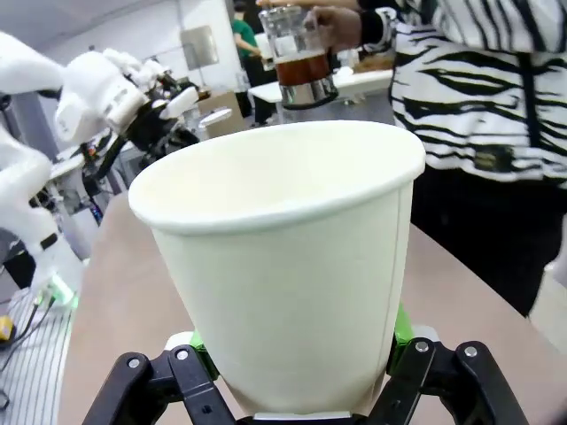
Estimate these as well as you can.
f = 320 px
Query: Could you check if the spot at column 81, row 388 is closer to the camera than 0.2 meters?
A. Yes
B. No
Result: B
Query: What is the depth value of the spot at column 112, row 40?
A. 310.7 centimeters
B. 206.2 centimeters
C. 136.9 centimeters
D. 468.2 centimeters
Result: D
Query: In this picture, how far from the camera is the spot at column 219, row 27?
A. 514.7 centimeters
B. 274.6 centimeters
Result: A
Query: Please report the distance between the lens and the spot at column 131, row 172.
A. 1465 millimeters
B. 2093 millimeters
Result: B
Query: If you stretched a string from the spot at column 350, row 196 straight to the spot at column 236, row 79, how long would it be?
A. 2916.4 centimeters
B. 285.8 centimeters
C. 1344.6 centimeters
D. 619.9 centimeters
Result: D
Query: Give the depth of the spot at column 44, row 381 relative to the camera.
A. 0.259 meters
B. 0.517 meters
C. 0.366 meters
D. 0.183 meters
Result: B
